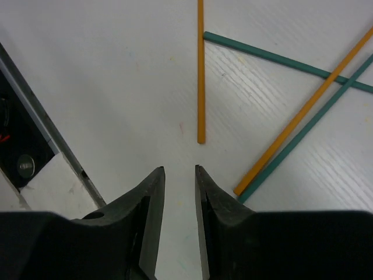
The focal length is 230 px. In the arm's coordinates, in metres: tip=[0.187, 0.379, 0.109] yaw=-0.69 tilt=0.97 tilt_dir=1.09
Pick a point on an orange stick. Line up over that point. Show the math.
Orange stick: pixel (200, 70)
Where the gripper would land: (206, 165)
Error right in the image ≈ -0.003 m
Error up in the image ≈ 0.093 m
Image right, in the arm's axes = (cos(yaw), sin(yaw)) = (cos(-0.69), sin(-0.69)) = (0.771, -0.637)
Image up, in the arm's axes = (-sin(yaw), cos(yaw)) = (0.637, 0.771)
Move = error right · image right + error up · image up = -0.003 · (0.771, -0.637) + 0.093 · (0.637, 0.771) = (0.057, 0.074) m
New position = tip + move = (0.187, 0.379) + (0.057, 0.074) = (0.244, 0.453) m
Length of the move = √(0.057² + 0.074²) = 0.093 m
Already lined up (within 0.02 m)? 0.093 ≥ 0.02, so no
